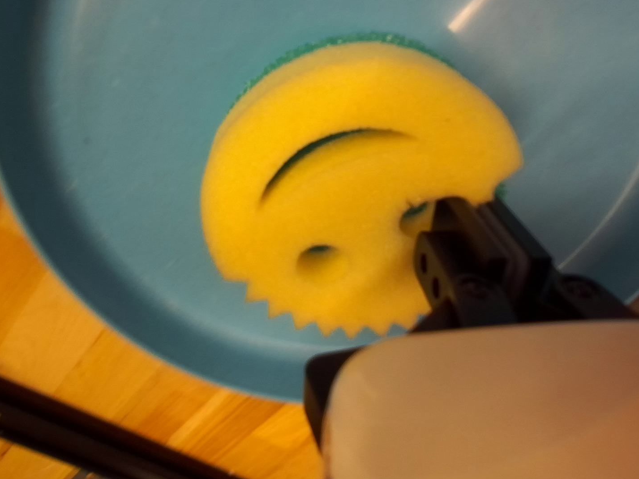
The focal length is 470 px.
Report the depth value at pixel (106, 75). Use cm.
About 15.7cm.

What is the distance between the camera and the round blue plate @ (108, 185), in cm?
About 17.9cm.

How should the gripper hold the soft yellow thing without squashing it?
Gently, with a light squeeze

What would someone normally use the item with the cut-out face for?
Scrubbing and washing dishes

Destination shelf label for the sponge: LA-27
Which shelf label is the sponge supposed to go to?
LA-27

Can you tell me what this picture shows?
A black robot gripper is at a yellow smiley-face sponge with a green underside, lying in a round blue dish on a wooden surface.

